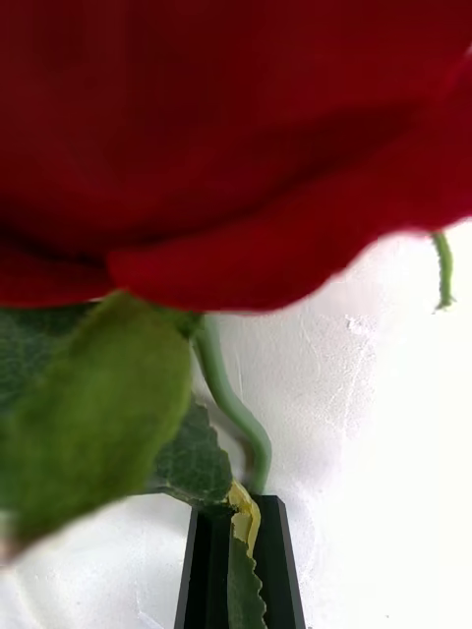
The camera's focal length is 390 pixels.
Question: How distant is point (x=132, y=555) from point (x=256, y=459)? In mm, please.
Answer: about 46 mm

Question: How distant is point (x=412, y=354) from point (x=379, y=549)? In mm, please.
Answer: about 55 mm

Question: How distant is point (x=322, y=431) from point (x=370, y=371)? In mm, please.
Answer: about 19 mm

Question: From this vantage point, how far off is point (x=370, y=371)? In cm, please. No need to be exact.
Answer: about 9 cm

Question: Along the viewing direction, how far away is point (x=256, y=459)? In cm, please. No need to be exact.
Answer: about 10 cm

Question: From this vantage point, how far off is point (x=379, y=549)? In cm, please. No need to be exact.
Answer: about 10 cm

